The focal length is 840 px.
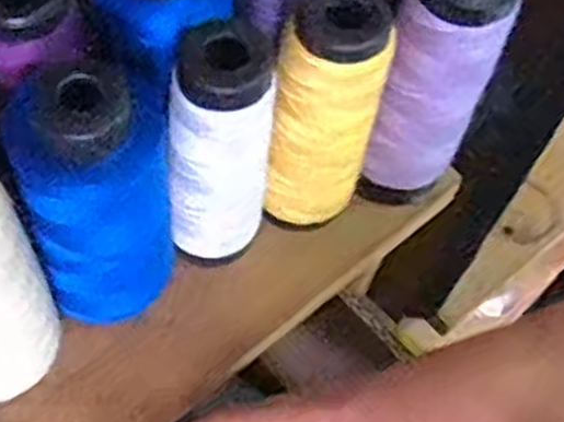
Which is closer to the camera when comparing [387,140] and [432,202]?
[387,140]

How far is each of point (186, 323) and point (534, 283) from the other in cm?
80.4

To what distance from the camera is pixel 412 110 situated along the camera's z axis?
31.6 cm

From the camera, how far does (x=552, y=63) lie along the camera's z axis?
1.483 feet

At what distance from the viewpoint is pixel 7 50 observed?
0.26 metres

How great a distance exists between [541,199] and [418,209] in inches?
16.40

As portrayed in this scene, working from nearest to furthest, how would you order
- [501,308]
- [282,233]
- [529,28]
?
[282,233]
[529,28]
[501,308]

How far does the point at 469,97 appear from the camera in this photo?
0.31 m

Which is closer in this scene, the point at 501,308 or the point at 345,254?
the point at 345,254

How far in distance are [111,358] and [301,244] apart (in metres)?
0.10

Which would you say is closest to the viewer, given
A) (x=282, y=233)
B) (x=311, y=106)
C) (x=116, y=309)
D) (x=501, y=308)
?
(x=311, y=106)

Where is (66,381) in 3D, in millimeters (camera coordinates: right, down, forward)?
(-82, 65, 312)

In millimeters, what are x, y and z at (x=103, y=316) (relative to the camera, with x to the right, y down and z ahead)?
(-68, 41, 316)

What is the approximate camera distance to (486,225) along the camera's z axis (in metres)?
0.53

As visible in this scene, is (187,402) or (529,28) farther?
(529,28)

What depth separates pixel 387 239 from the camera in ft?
1.24

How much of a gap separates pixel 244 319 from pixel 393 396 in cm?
10.2

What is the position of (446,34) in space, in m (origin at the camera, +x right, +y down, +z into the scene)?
(0.053, -0.058, 0.283)

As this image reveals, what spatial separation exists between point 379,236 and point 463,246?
174 mm

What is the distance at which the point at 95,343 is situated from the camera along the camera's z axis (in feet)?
1.05

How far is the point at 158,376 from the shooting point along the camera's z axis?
1.101 feet

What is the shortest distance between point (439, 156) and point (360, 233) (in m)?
0.05

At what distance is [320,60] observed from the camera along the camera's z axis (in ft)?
0.88
